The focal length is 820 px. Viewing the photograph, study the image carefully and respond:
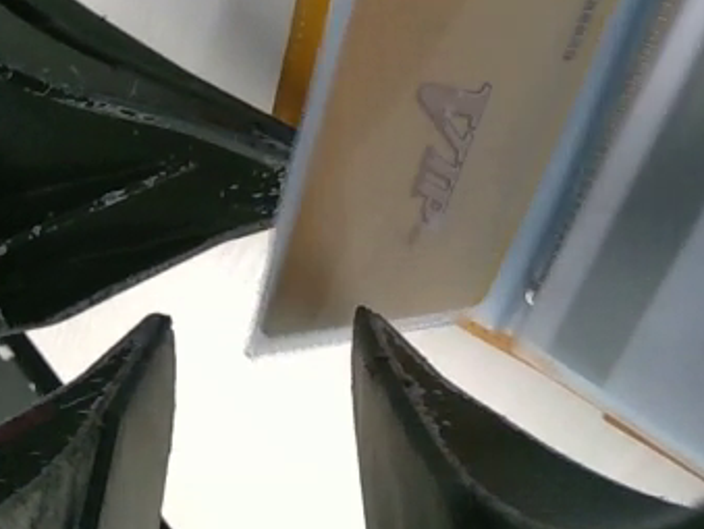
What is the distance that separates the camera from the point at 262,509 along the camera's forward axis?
25.0cm

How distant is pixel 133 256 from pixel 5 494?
0.11 m

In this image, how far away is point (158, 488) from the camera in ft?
0.38

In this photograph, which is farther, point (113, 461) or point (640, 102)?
point (640, 102)

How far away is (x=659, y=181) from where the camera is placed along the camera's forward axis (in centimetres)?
15.5

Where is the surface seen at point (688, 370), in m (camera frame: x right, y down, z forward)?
(0.064, 0.020, 0.162)

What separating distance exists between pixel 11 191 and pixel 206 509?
146mm

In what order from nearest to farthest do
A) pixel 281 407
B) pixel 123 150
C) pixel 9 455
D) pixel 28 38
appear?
pixel 9 455 → pixel 28 38 → pixel 123 150 → pixel 281 407

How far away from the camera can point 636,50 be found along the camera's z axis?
152mm

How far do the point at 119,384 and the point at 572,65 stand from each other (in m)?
0.10

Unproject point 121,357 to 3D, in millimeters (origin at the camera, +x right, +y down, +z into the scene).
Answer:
(-33, 13, 116)

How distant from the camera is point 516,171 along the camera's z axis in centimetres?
16.3

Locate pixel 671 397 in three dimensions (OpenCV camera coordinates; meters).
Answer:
(0.062, 0.026, 0.165)

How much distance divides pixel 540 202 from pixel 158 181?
0.08m

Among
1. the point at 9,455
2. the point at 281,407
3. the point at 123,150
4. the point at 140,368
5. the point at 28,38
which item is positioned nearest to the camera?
the point at 9,455

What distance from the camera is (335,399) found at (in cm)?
22.0

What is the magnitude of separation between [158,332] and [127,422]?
3.8 centimetres

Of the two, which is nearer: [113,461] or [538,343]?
[113,461]

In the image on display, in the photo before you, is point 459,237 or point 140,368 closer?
point 140,368

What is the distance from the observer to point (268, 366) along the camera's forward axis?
23.2 centimetres

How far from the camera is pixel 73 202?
163 millimetres

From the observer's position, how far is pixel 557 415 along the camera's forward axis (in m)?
0.18

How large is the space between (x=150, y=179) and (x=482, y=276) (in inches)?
2.91
